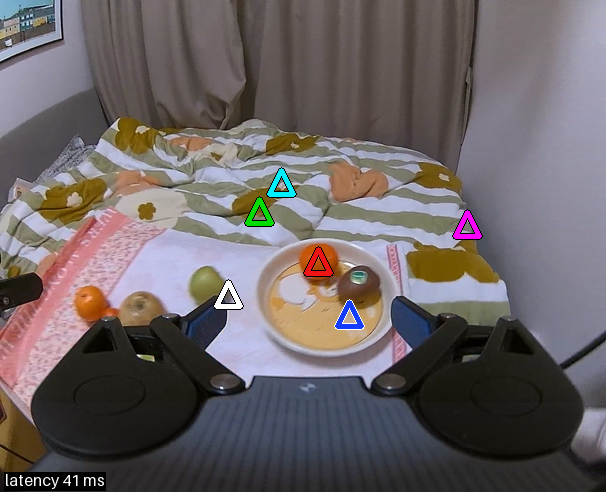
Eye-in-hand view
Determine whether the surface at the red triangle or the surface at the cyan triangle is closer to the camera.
the surface at the red triangle
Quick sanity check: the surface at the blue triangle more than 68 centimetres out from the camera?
no
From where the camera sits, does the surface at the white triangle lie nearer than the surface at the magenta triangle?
yes
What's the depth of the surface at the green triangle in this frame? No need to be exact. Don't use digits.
eighty-four centimetres
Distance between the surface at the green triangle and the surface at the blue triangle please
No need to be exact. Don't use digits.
fifty-three centimetres
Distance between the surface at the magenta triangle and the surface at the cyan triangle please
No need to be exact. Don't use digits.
sixty-four centimetres
